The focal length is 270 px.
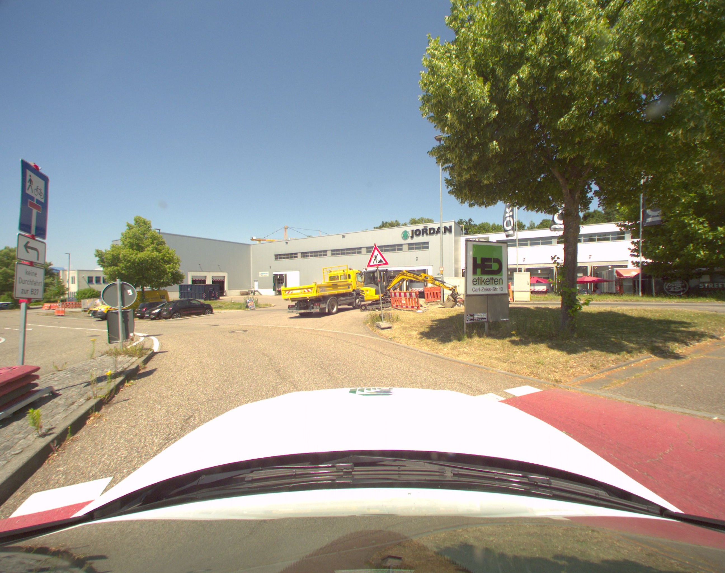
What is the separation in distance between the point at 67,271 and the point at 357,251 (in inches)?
2736

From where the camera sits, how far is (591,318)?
8.82 meters

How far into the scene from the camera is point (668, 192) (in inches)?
268

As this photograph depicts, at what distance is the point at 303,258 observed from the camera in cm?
5332

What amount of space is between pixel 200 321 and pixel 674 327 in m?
22.5

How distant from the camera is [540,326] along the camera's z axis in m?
6.84

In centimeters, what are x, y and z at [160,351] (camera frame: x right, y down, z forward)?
(-548, 175, 719)

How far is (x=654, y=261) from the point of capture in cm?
1560

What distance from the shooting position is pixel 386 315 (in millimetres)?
10484

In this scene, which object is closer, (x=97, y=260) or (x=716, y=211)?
(x=716, y=211)

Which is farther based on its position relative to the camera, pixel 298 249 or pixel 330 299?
pixel 298 249

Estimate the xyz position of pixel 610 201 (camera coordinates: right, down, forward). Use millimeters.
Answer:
(6983, -2377, 7788)

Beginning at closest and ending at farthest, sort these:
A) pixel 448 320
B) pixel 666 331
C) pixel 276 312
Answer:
1. pixel 666 331
2. pixel 448 320
3. pixel 276 312

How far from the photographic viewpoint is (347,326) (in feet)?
36.4

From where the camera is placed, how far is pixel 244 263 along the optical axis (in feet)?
195

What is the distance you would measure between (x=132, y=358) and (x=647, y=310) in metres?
15.4

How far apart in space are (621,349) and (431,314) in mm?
7083

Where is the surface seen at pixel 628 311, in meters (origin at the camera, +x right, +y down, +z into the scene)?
(9.43, 0.94, 9.82)

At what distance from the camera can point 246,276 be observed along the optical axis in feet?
196

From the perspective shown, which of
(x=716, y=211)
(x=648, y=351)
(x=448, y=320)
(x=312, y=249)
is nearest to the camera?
(x=648, y=351)

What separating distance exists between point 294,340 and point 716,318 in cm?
1226

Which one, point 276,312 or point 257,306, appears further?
point 257,306

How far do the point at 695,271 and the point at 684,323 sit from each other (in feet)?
41.4
